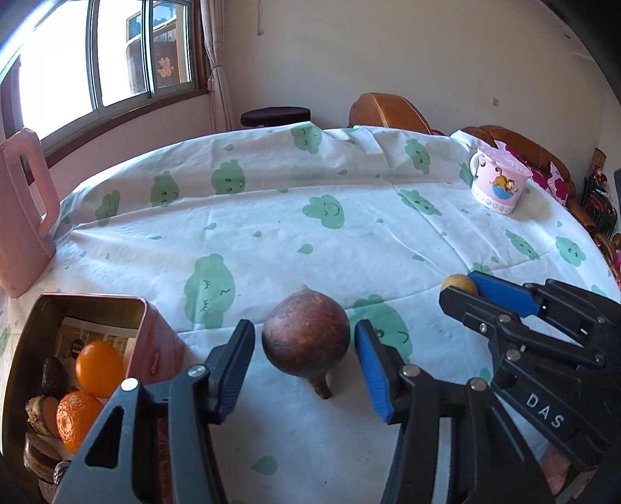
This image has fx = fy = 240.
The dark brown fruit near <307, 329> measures 0.040 m across.
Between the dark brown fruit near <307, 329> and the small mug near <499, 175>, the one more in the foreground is the dark brown fruit.
